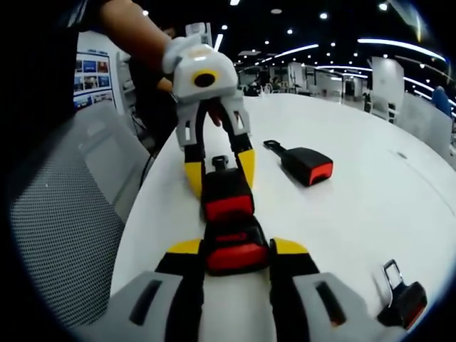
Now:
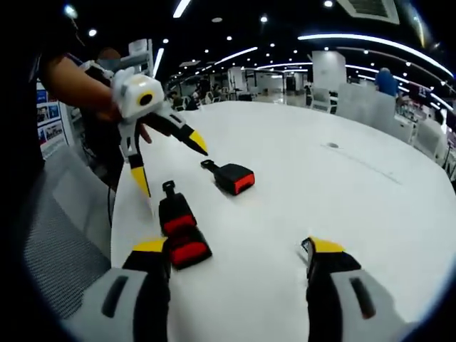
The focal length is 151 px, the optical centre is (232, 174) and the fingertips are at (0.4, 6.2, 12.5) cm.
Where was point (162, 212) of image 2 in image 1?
[206, 188]
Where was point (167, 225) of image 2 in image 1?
[211, 206]
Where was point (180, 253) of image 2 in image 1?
[226, 257]
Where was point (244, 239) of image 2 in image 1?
[316, 248]
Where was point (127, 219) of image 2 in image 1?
[158, 190]
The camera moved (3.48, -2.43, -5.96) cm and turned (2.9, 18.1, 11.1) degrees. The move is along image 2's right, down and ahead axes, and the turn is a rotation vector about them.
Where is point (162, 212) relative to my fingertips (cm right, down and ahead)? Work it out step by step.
In image 1: (206, 188)
Lens distortion: small
With the camera's turn undone = (206, 188) rotated by (-2.9, -18.1, -11.1) degrees = (157, 208)
Disparity in x = 157 − 162 = -5 px, too small to triangulate
Estimated depth ≈ 20.0 cm
Right of the camera ≈ -10.4 cm
Down from the camera ≈ 5.7 cm
From the fingertips = (right, down, depth) − fingertips = (-10.4, 5.7, 20.0) − (0.4, 6.2, 12.5) = (-10.8, -0.5, 7.5) cm
Is that point where the fingertips would close? no
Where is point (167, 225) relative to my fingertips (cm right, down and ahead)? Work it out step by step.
In image 1: (211, 206)
Lens distortion: too large to triangulate
Estimated depth ≈ 18.1 cm
Right of the camera ≈ -8.7 cm
Down from the camera ≈ 6.9 cm
From the fingertips = (right, down, depth) − fingertips = (-8.7, 6.9, 18.1) − (0.4, 6.2, 12.5) = (-9.1, 0.7, 5.6) cm
Is that point where the fingertips would close? no
